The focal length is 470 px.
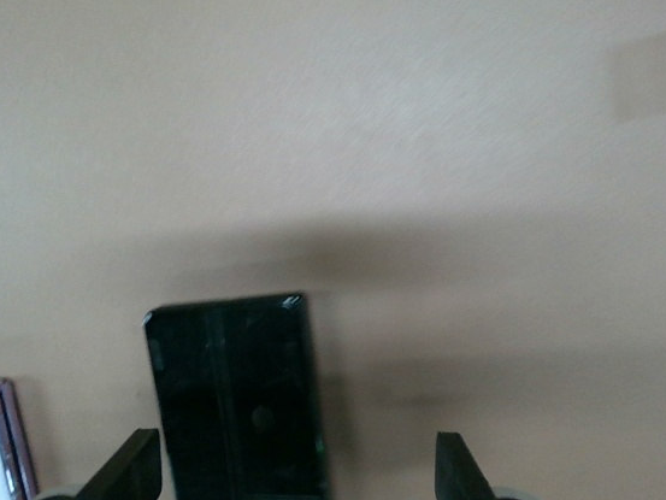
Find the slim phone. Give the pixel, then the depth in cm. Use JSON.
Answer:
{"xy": [242, 418], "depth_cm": 19.8}

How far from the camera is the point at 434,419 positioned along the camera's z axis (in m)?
0.205

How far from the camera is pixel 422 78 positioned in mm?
186

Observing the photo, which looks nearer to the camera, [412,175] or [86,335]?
[412,175]

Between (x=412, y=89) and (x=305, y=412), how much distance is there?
0.458 ft

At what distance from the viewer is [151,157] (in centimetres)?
19.8

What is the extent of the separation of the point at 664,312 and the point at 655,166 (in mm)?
60

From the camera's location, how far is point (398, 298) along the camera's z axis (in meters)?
0.199

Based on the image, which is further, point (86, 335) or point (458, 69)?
point (86, 335)

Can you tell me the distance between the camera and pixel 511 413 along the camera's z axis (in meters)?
0.202

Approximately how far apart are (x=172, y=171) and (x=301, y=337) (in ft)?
0.291

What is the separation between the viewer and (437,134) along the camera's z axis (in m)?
0.188

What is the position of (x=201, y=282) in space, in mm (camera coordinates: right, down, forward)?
(-58, 14, 204)

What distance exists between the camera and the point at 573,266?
7.53 inches

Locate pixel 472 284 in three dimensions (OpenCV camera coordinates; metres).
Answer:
(0.058, 0.015, 0.195)

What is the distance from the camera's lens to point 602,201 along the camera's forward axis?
0.187 m

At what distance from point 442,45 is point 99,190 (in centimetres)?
15.5
